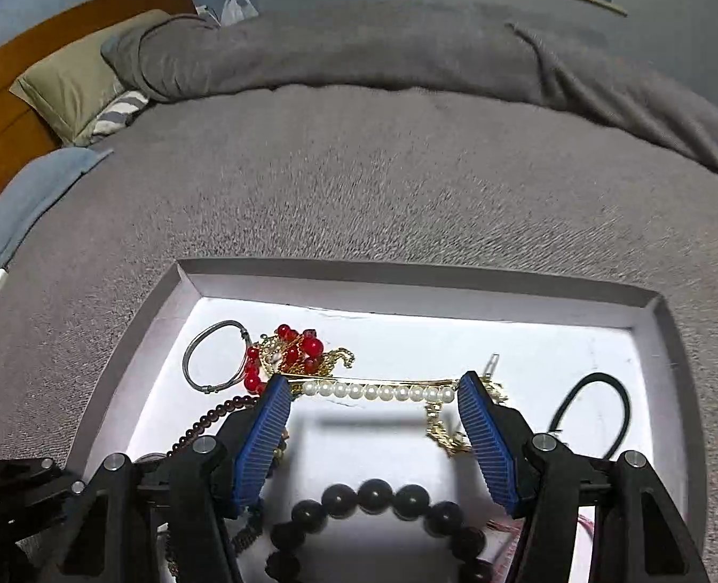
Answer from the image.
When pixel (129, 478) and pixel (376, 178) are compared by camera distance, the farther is pixel (376, 178).
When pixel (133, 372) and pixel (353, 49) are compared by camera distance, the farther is pixel (353, 49).
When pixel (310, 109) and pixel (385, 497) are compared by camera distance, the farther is pixel (310, 109).
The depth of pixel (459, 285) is 0.156 meters.
